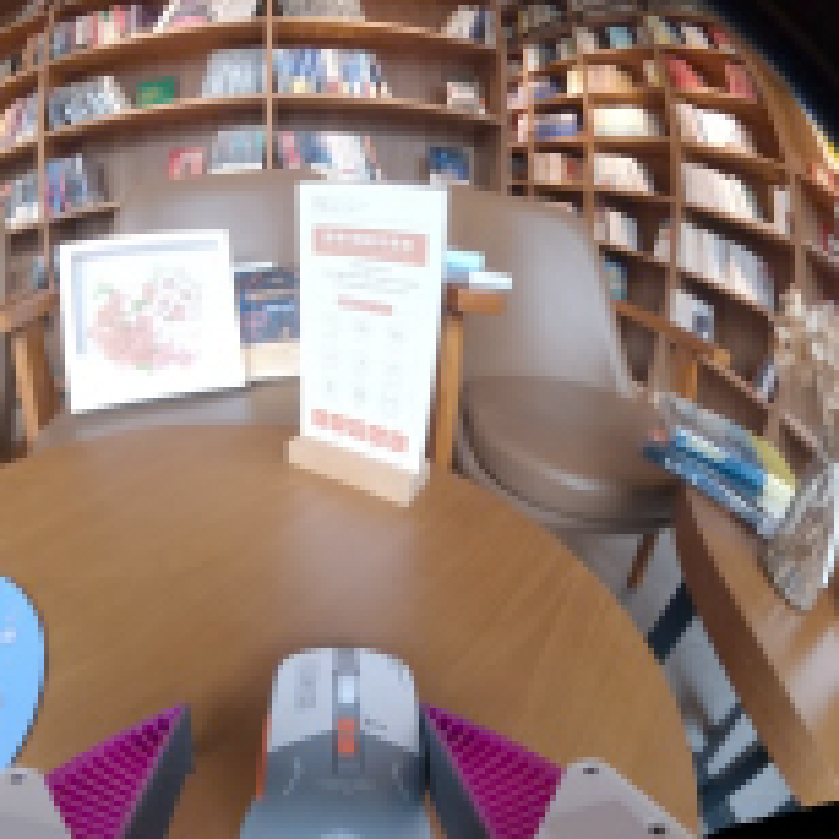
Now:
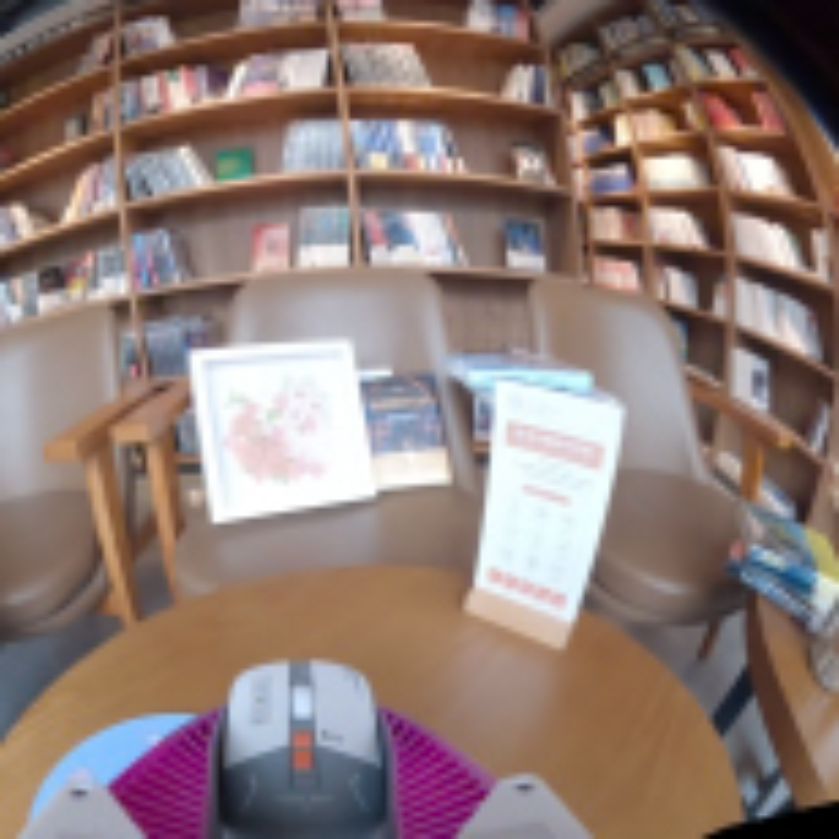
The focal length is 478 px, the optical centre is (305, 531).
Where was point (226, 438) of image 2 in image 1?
[90, 328]
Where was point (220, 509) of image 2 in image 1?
[80, 398]
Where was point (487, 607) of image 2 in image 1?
[314, 457]
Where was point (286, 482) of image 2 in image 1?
[150, 370]
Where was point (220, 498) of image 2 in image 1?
[80, 387]
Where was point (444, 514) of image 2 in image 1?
hidden
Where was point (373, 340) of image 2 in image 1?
[258, 236]
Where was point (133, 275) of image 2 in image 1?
[46, 200]
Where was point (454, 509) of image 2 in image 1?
hidden
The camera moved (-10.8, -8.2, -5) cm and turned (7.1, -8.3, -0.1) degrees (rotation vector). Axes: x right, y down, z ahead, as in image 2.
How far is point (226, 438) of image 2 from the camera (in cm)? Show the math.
Match in image 1: (90, 328)
Lens distortion: too large to triangulate
Estimated depth ≈ 77.4 cm
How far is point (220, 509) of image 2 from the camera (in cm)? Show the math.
Match in image 1: (80, 398)
Lens distortion: too large to triangulate
Estimated depth ≈ 76.8 cm
